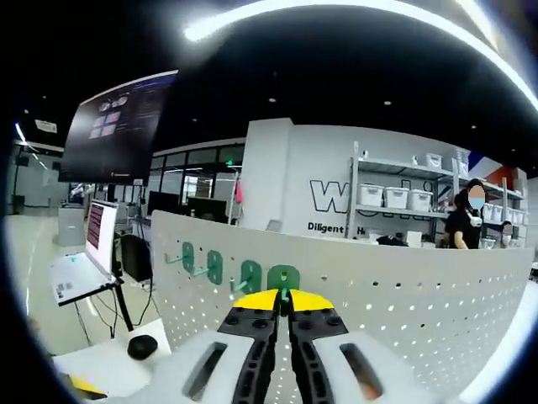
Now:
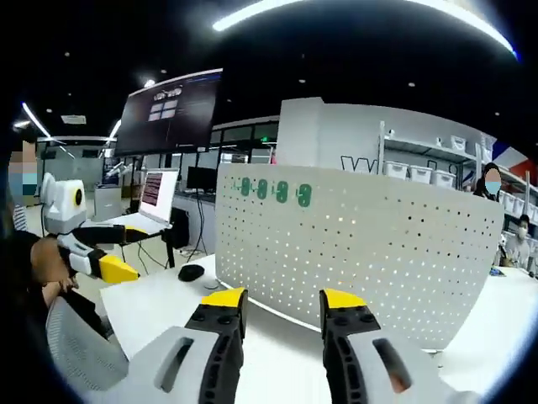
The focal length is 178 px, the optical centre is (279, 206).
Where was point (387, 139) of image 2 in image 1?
[360, 161]
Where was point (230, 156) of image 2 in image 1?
[195, 179]
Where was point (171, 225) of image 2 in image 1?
[114, 278]
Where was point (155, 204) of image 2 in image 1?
[96, 246]
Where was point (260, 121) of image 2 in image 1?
[225, 143]
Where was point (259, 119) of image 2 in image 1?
[225, 141]
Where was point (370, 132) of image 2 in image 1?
[342, 154]
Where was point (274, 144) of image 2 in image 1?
[239, 167]
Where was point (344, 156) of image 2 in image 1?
[313, 181]
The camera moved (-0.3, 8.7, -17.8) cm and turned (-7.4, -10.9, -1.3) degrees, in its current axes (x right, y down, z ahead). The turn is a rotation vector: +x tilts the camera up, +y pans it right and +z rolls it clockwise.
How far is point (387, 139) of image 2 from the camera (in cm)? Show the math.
Same point in image 1: (360, 161)
Lens distortion: too large to triangulate
Estimated depth ≈ 178.5 cm
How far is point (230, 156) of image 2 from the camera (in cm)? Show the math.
Same point in image 1: (195, 179)
Lens distortion: too large to triangulate
Estimated depth ≈ 425.5 cm
